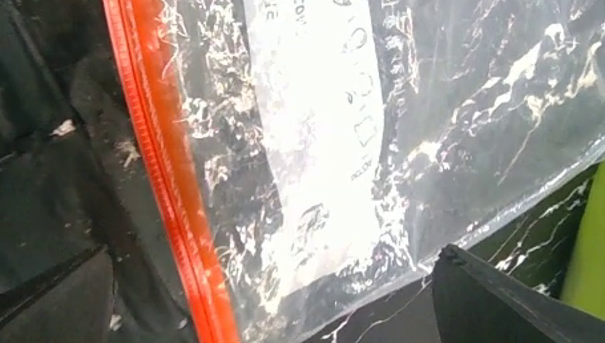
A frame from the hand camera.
Depth to the white label at (318, 72), please. In inches, please.
Answer: 8.6 inches
Depth to the spot at pixel (136, 269), please. In inches, please.
Answer: 8.2 inches
Depth to the spot at pixel (467, 164), please. In inches, please.
Answer: 12.1 inches
Depth to the spot at pixel (596, 59), please. In inches, please.
Answer: 13.7 inches
Depth to the spot at pixel (220, 186), please. In inches, please.
Answer: 8.0 inches
Depth to the spot at pixel (372, 208), please. In inches, please.
Answer: 10.4 inches
I need the actual distance from the white label at (318, 72) to the spot at pixel (222, 88), not the on-screen one. In inches, please.
Answer: 1.7 inches
